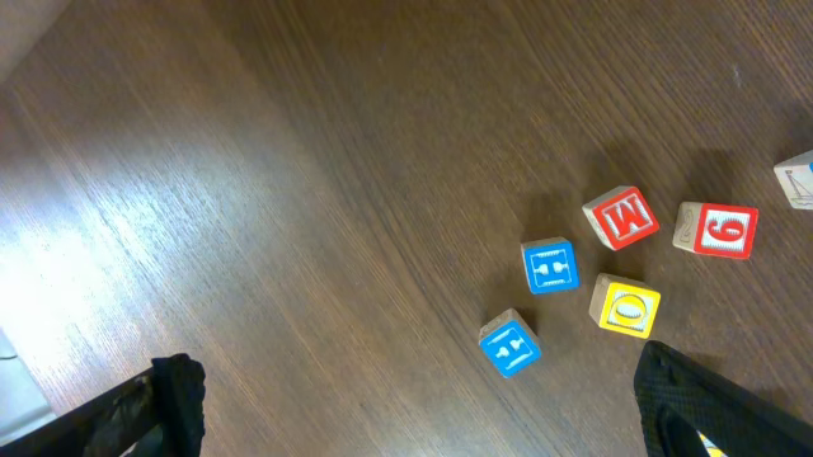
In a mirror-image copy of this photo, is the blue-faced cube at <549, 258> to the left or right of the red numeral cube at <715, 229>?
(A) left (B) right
(B) right
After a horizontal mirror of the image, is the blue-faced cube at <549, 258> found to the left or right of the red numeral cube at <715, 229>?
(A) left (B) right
(B) right
